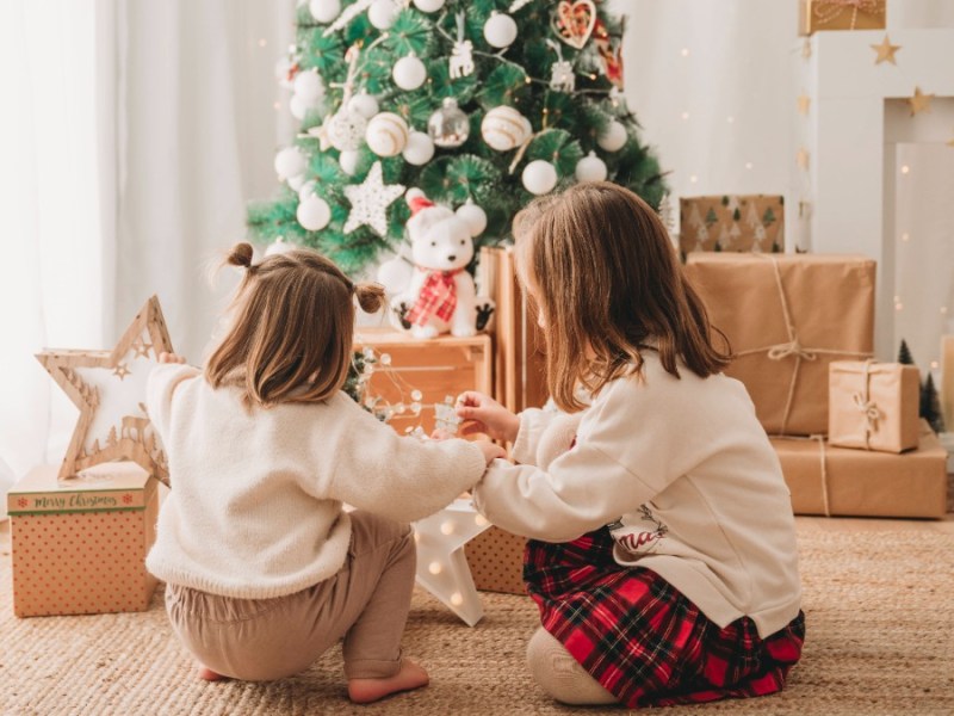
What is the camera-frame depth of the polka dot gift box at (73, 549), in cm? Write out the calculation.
Edge pixels: (99, 464), (99, 613)
Actual size across the view ≈ 22.9 cm
Size in pixels = 613 − 464 = 149 px
Focal length ≈ 1120 px
Depth = focal length × actual size / size in pixels = 1120 × 22.9 / 149 = 172.1 cm
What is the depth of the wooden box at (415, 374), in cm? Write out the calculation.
Edge pixels: (354, 348), (492, 348)
Actual size across the view ≈ 30.3 cm
Size in pixels = 492 − 354 = 138 px
Depth = focal length × actual size / size in pixels = 1120 × 30.3 / 138 = 245.9 cm
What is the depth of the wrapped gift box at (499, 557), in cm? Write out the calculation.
Edge pixels: (495, 526), (495, 593)
Actual size across the view ≈ 10.7 cm
Size in pixels = 593 − 526 = 67 px
Depth = focal length × actual size / size in pixels = 1120 × 10.7 / 67 = 178.9 cm
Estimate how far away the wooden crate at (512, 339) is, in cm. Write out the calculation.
Edge pixels: (506, 245), (522, 410)
Actual size across the view ≈ 33.4 cm
Size in pixels = √((522 − 506)² + (410 − 245)²) = 166 px
Depth = focal length × actual size / size in pixels = 1120 × 33.4 / 166 = 225.3 cm
